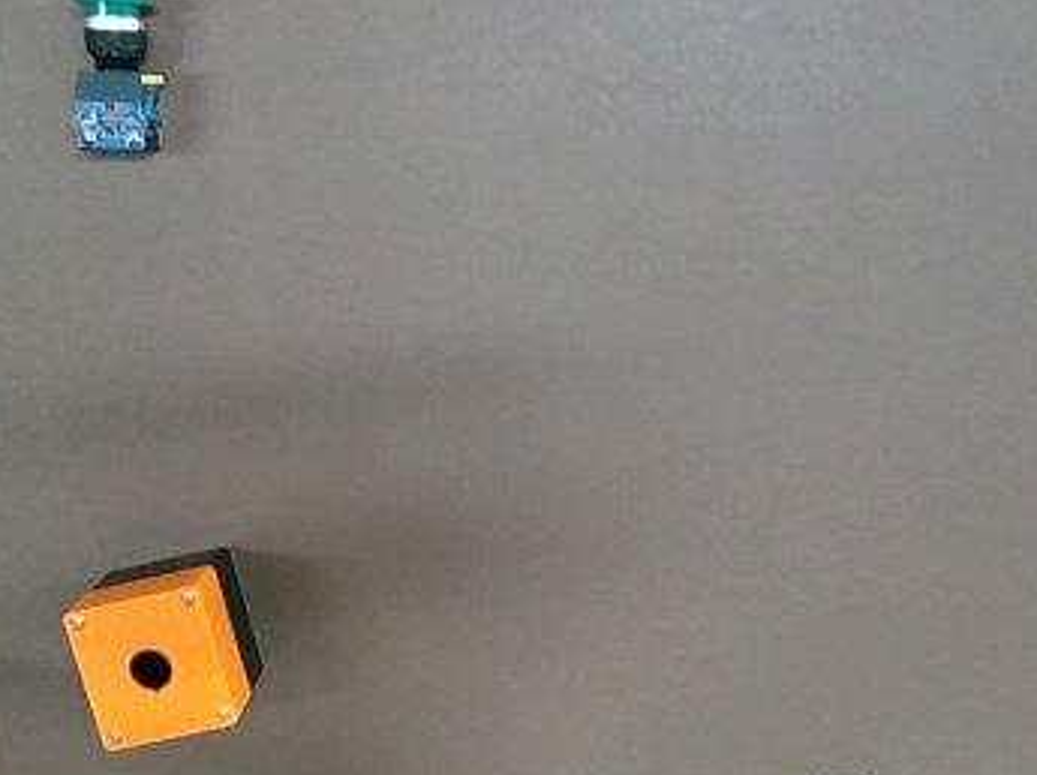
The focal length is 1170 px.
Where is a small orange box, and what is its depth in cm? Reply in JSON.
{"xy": [163, 638], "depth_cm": 59.0}
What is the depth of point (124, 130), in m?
0.58
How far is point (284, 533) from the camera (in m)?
0.65
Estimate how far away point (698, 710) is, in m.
0.67
